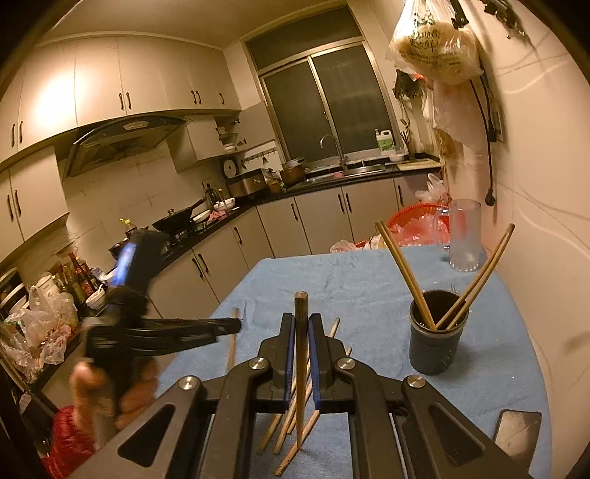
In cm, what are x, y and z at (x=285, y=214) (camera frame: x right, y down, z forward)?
(-10.0, -35.6, 176.5)

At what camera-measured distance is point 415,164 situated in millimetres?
1246

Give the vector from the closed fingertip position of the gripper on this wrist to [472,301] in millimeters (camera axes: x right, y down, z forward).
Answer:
(210, 14, 83)

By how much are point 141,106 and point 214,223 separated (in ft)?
3.267

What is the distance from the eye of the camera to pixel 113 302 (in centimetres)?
12.7

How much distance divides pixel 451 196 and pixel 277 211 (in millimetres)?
1274

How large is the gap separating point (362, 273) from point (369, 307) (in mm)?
131

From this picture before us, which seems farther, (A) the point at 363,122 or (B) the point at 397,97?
(A) the point at 363,122

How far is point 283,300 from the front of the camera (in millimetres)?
540

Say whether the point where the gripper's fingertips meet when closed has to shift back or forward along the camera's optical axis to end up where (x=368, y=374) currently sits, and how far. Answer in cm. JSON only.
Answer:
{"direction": "back", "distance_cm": 5.8}

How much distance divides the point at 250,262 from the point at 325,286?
125.6 centimetres

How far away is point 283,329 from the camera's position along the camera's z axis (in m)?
0.106

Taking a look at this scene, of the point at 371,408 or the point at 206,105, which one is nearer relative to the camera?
the point at 371,408

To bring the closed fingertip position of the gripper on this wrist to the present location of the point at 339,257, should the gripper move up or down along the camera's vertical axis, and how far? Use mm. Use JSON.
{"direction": "up", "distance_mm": 43}

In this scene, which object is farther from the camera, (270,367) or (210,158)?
(210,158)

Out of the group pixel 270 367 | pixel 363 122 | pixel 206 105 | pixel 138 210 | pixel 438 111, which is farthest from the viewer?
pixel 363 122

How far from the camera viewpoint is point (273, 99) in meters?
1.864

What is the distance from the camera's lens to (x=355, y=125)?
177.8 centimetres

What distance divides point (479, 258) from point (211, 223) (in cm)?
149.1

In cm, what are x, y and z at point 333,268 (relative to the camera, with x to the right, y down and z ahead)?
(9.3, 2.4, 60.5)

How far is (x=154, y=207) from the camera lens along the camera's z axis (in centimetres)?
148.3

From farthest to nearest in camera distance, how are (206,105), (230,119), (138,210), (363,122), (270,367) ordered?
(230,119), (363,122), (206,105), (138,210), (270,367)

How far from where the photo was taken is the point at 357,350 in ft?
1.138

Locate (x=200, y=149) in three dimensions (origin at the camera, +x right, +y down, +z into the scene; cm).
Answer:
(-80.5, -90.1, 156.6)

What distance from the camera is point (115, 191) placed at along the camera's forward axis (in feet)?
3.804

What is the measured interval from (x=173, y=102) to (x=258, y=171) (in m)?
0.928

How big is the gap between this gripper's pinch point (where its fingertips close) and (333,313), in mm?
334
